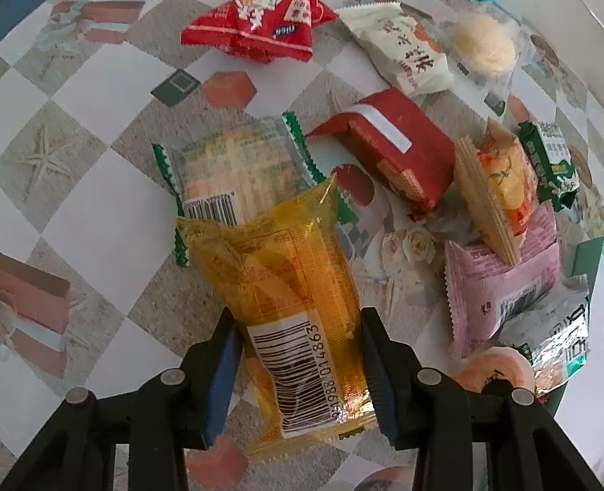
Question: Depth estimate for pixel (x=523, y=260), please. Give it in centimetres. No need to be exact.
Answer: Its depth is about 15 centimetres.

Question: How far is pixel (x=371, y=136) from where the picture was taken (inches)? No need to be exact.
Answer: Roughly 6 inches.

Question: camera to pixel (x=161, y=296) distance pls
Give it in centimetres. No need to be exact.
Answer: Close to 14 centimetres.

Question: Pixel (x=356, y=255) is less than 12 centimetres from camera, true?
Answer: No.

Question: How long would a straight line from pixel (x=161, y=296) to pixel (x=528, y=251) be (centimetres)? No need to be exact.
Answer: Straight line: 19 centimetres.

